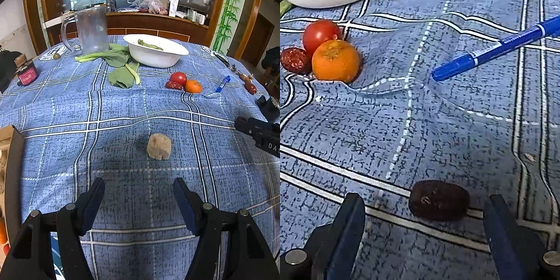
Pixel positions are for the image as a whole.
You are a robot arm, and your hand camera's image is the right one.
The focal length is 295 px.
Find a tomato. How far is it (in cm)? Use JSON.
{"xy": [322, 35], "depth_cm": 19.2}
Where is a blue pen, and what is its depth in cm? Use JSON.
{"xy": [506, 46], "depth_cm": 19.2}
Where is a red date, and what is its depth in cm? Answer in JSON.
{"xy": [295, 60], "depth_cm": 19.2}
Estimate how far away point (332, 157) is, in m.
0.155
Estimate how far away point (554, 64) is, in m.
0.184
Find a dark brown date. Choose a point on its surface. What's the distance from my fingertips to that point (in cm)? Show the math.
Where the fingertips would meet: pixel (424, 204), depth ≈ 12.9 cm
Dark brown date: pixel (439, 201), depth ≈ 12.3 cm
Forward = object depth − fingertip depth = 12.3 − 12.9 = -0.6 cm
Right of the fingertips ≈ 0.6 cm
Down from the fingertips ≈ -0.4 cm
Total distance = √(forward² + right² + down²) = √((-0.6)² + 0.6² + (-0.4)²) = 0.9 cm
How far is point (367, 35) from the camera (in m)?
0.218
